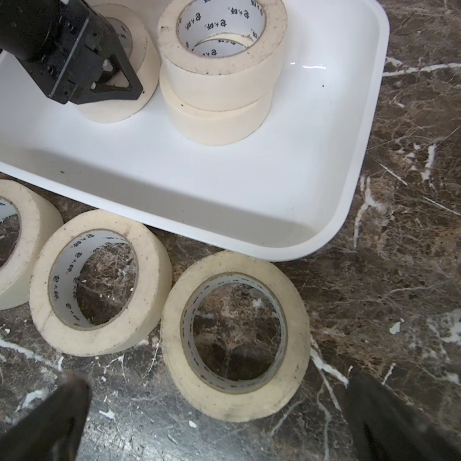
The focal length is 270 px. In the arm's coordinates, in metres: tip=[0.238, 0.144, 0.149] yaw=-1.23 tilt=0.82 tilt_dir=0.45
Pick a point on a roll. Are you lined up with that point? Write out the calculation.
Roll: pixel (233, 401)
Spot straight below the gripper: (241, 361)
Gap right in the picture ≈ -0.005 m
Gap up in the picture ≈ -0.022 m
Picture right, in the arm's axes = (cos(yaw), sin(yaw)) = (cos(-1.23), sin(-1.23)) = (0.334, -0.942)
Picture up, in the arm's axes = (-sin(yaw), cos(yaw)) = (0.942, 0.334)
Move = gap right × picture right + gap up × picture up = -0.005 × (0.334, -0.942) + (-0.022) × (0.942, 0.334) = (-0.022, -0.003) m
New position = tip + move = (0.238, 0.144) + (-0.022, -0.003) = (0.216, 0.141) m
Length of the move = √((-0.022)² + (-0.003)²) = 0.022 m
Lined up (within 0.02 m)? 0.022 ≥ 0.02, so no
